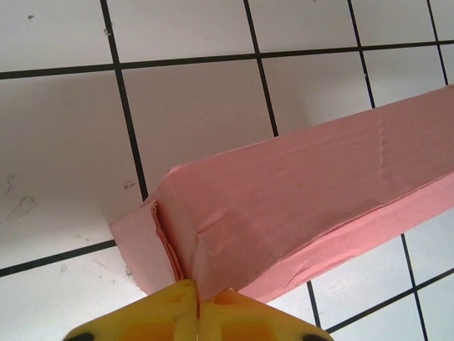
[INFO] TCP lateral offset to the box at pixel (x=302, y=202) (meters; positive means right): 0.030
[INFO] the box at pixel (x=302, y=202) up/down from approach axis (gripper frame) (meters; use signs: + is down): -0.024
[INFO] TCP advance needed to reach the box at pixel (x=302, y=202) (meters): 0.013
